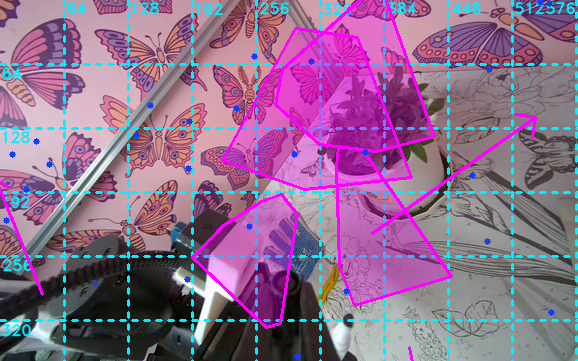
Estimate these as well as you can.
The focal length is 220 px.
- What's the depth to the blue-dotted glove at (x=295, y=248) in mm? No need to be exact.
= 500
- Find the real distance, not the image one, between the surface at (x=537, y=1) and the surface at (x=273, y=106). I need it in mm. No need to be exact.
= 576
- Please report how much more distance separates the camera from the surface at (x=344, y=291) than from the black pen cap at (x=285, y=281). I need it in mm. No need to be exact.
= 301
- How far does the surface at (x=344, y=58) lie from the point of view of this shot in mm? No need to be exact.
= 696
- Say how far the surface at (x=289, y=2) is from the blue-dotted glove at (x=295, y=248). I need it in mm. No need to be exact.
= 637
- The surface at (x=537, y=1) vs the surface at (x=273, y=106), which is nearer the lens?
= surface at (x=537, y=1)
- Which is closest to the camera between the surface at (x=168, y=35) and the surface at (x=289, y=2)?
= surface at (x=168, y=35)
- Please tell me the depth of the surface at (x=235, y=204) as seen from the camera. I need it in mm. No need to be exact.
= 766
